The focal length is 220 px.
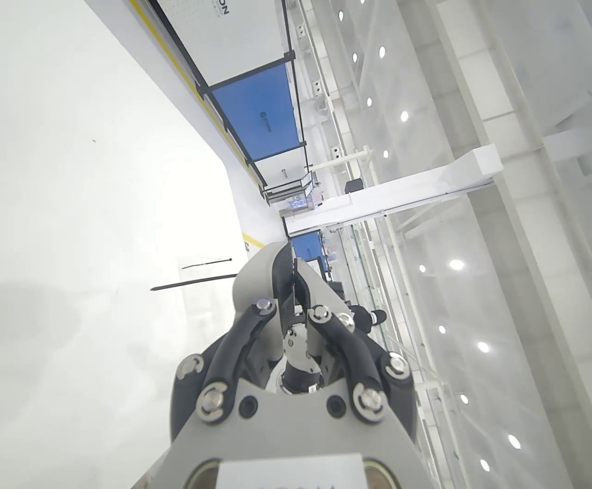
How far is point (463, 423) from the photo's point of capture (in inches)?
137.30

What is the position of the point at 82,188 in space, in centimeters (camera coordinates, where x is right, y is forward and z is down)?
(-21.5, 21.3, -7.2)

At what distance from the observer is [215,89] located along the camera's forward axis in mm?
2015

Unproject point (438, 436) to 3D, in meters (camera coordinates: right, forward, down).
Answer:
(2.876, 3.963, 3.473)

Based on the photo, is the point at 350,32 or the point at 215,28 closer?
the point at 215,28

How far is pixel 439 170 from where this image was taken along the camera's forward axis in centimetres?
246.7

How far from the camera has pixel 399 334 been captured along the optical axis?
455.3 cm

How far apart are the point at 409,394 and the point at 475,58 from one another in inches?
138.13

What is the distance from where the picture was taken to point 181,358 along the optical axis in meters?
0.295

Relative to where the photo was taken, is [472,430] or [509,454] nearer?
[509,454]

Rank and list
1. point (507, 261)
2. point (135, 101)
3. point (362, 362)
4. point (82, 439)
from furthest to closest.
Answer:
point (507, 261), point (135, 101), point (82, 439), point (362, 362)

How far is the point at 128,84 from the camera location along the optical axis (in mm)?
308

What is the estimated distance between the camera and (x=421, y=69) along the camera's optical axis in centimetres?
272.6

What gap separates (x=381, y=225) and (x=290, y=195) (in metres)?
2.030

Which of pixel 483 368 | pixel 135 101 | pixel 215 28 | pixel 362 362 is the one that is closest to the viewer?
pixel 362 362

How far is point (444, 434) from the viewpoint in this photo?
12.621 ft

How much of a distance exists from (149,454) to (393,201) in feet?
9.825

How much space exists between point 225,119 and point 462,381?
16.715ft

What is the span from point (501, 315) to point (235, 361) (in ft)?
11.920

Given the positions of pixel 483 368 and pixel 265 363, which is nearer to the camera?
pixel 265 363

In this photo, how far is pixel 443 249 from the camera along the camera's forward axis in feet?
10.563

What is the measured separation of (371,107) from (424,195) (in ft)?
8.233

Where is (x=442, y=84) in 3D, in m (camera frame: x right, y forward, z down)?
(1.864, 2.525, -2.129)
